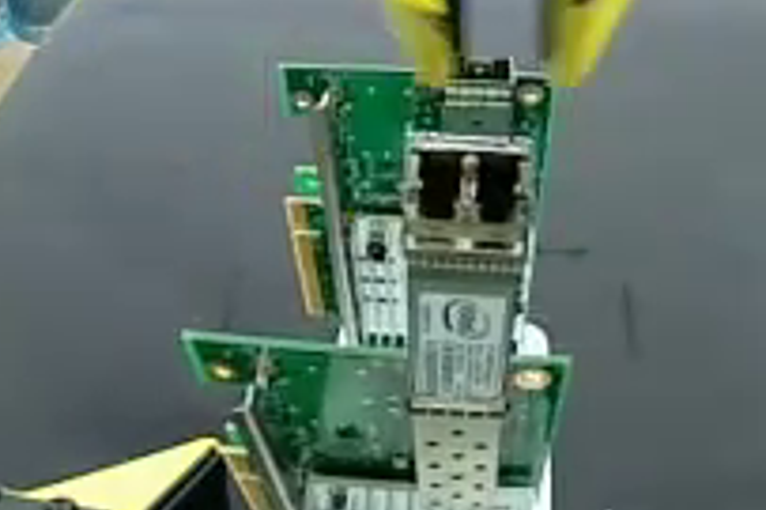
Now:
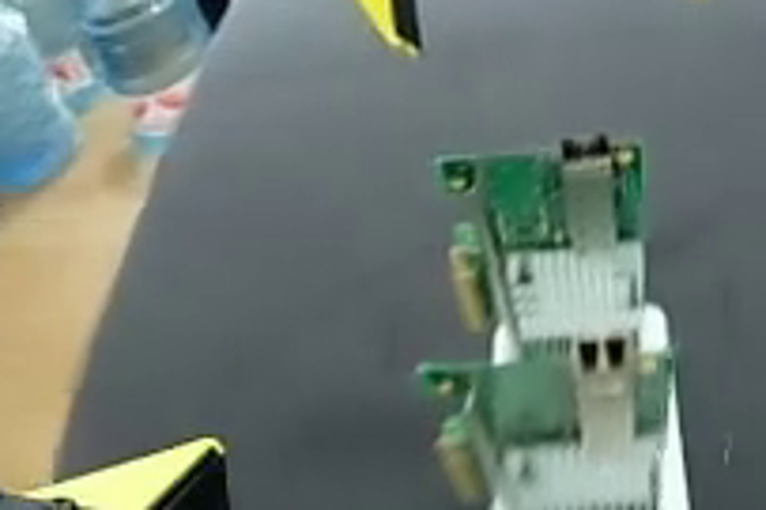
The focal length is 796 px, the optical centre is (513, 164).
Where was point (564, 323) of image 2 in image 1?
[420, 319]
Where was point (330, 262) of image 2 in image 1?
[165, 218]
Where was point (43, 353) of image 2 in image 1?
out of view
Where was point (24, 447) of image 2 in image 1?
out of view
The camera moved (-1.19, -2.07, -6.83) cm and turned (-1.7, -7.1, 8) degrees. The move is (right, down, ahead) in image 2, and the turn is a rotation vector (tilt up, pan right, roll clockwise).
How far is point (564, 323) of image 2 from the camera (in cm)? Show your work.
In image 1: (420, 319)
Lens distortion: small
With the camera's turn undone = (420, 319) rotated by (1.7, 7.1, -8) degrees = (540, 298)
Disparity in y = 298 - 323 = -25 px
Pixels from centre = 298 - 164 = 134 px
Depth = (focal length * move down - pixels from centre * move ahead) / disparity = (796 * (-2.07) - 134 * (-6.83)) / (-25) = (-1647.72 - (-915.22)) / (-25) = -732.5 / (-25) = 29.3 cm
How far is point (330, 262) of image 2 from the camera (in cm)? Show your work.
In image 1: (165, 218)
Lens distortion: too large to triangulate
Depth ≈ 42.4 cm
